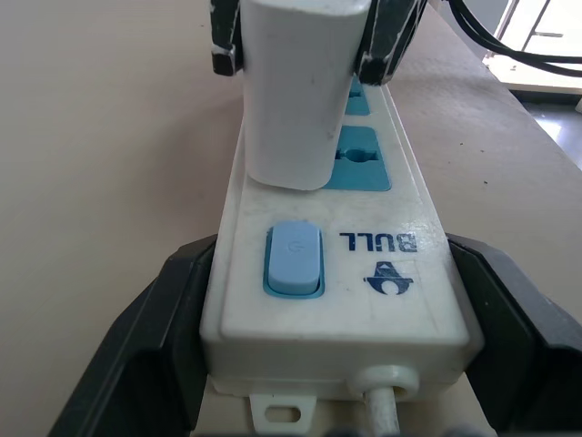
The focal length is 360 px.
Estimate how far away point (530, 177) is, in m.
0.158
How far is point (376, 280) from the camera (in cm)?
7.8
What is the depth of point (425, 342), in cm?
7.0
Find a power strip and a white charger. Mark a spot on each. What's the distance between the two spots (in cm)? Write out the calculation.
Power strip: pixel (332, 274), depth: about 7.9 cm
White charger: pixel (296, 91), depth: about 7.3 cm
Difference in the image plane: about 3.9 cm
Depth difference = 7.9 - 7.3 = 0.6 cm
Distance = sqrt(difference in the image plane^2 + depth difference^2) = sqrt(3.9^2 + 0.6^2) = 3.9 cm
